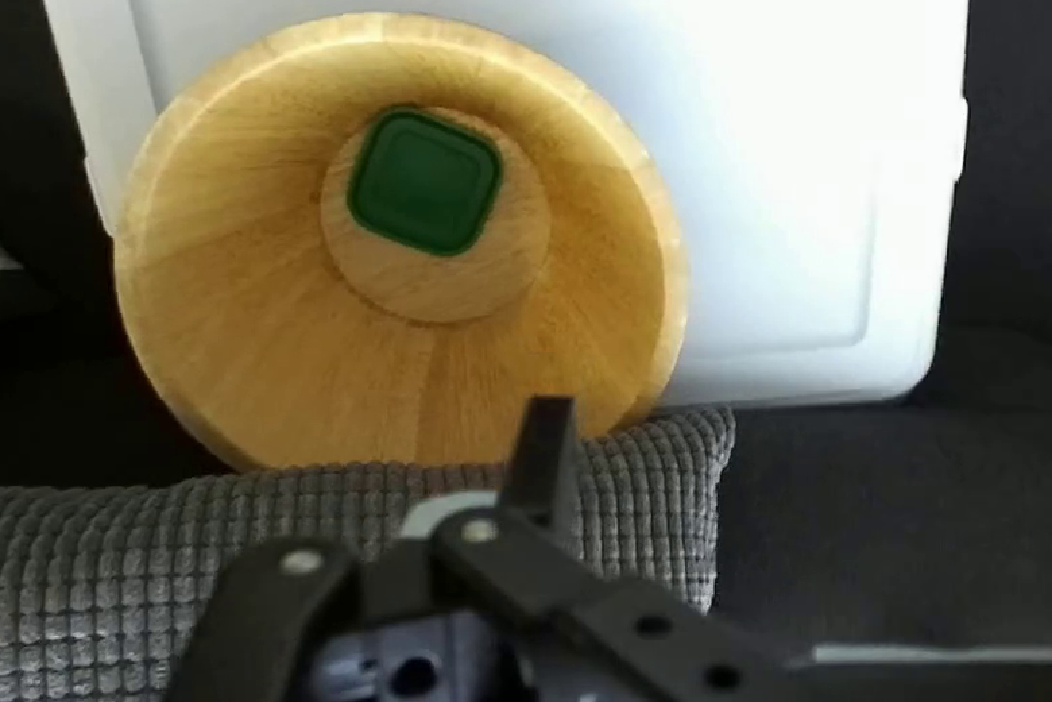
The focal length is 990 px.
Is the small green square lid narrow enough for the fingers, given they open to 20 centimeters?

Yes

Given that the bowl near 240,257 won't move, must the small green square lid go left or right to reach it?

left

